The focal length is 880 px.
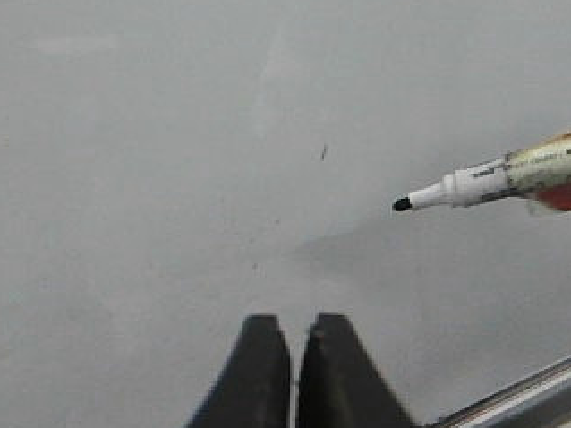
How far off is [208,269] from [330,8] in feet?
0.386

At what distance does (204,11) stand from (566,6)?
0.219m

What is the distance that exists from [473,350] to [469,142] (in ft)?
0.388

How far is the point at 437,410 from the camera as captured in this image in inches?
18.74

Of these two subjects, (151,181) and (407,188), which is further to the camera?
(407,188)

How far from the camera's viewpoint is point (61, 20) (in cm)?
29.1

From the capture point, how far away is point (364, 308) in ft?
1.376

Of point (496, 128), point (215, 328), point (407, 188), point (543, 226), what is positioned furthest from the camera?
point (543, 226)

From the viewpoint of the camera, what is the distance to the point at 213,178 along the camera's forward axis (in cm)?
34.7

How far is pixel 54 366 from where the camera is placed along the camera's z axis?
328 millimetres

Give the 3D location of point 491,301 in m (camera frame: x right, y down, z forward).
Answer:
(0.110, 0.046, 0.478)

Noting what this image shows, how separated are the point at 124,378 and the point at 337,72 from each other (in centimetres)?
15.0

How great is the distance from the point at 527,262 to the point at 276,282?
174mm

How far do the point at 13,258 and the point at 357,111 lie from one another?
0.515 feet

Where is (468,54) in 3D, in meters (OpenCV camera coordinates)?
(0.087, -0.076, 0.415)

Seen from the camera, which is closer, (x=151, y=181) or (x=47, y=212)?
(x=47, y=212)

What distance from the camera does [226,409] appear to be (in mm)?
89

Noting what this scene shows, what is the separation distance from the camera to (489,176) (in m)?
0.325

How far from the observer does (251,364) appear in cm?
9.8

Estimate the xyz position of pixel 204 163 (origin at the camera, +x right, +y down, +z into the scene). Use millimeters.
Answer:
(-31, -19, 342)

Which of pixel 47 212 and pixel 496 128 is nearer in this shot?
pixel 47 212

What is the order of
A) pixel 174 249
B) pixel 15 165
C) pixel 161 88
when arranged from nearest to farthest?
pixel 15 165, pixel 161 88, pixel 174 249

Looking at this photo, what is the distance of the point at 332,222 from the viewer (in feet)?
1.284
